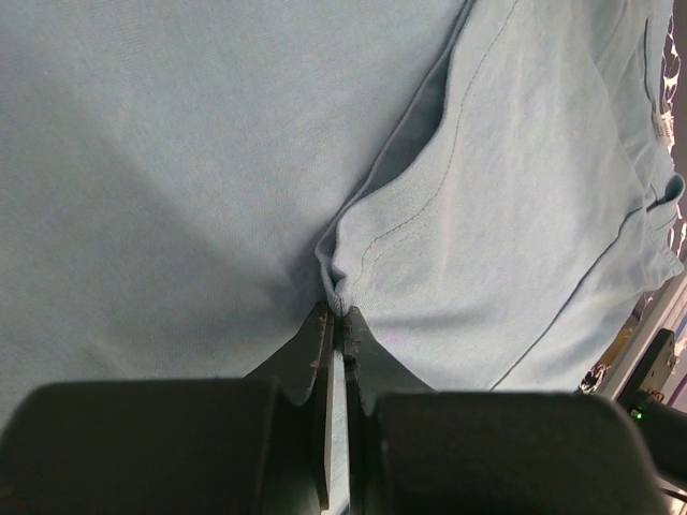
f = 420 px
What's the depth to point x=628, y=393?
A: 129 millimeters
B: 388 millimeters
C: 672 millimeters
D: 224 millimeters
B
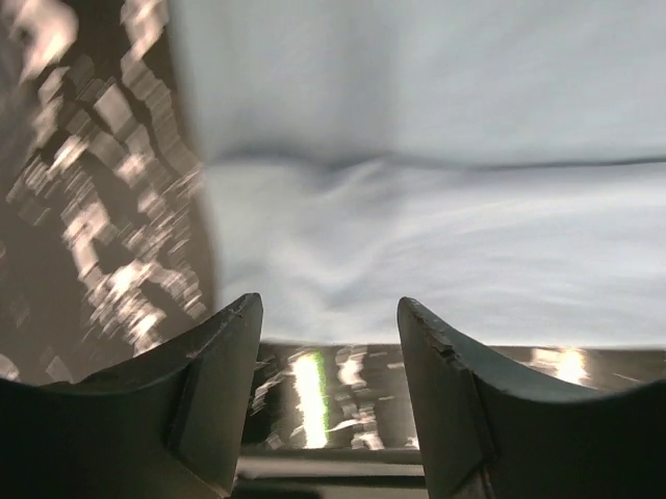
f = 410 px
What's the depth to point x=148, y=425?
A: 92 millimeters
B: 141 millimeters
C: 60 millimeters
D: 39 millimeters
C
